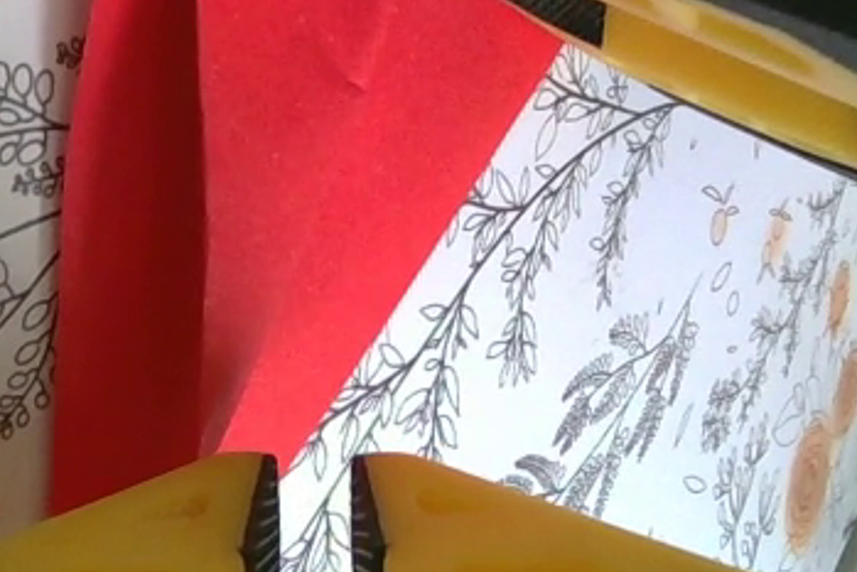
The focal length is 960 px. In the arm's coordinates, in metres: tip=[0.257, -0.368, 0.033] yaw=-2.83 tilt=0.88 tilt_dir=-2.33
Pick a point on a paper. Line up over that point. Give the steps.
Paper: pixel (266, 116)
Going straight down, the gripper lands at: (215, 454)
Offset right in the picture ≈ 0.005 m
Offset up in the picture ≈ 0.036 m
Picture right, in the arm's axes = (cos(yaw), sin(yaw)) = (cos(-2.83), sin(-2.83)) = (-0.952, -0.307)
Picture up, in the arm's axes = (-sin(yaw), cos(yaw)) = (0.307, -0.952)
Move = offset right × picture right + offset up × picture up = 0.005 × (-0.952, -0.307) + 0.036 × (0.307, -0.952) = (0.006, -0.036) m
New position = tip + move = (0.257, -0.368) + (0.006, -0.036) = (0.263, -0.404) m
Length of the move = √(0.006² + (-0.036)²) = 0.036 m
Lined up before the move (within 0.02 m)? 0.036 ≥ 0.02, so no
